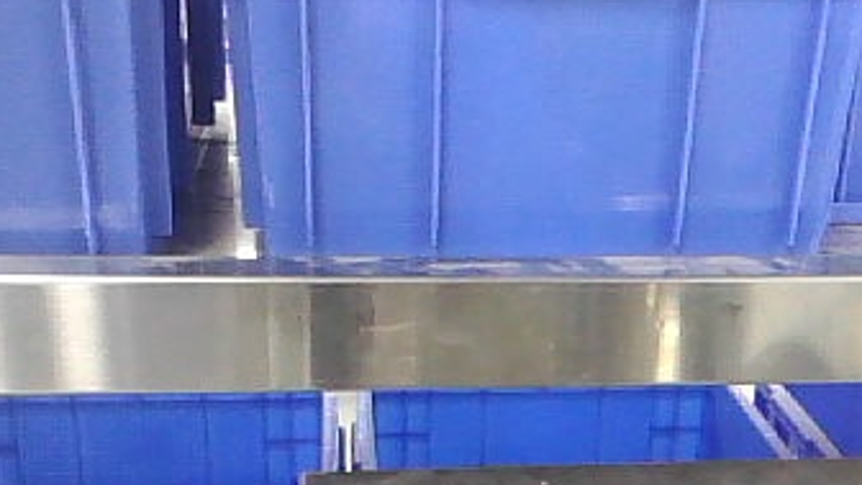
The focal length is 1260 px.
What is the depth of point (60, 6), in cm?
58.3
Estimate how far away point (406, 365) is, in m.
0.625
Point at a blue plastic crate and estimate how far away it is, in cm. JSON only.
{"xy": [460, 88], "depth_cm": 63.9}
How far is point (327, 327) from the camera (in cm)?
61.2
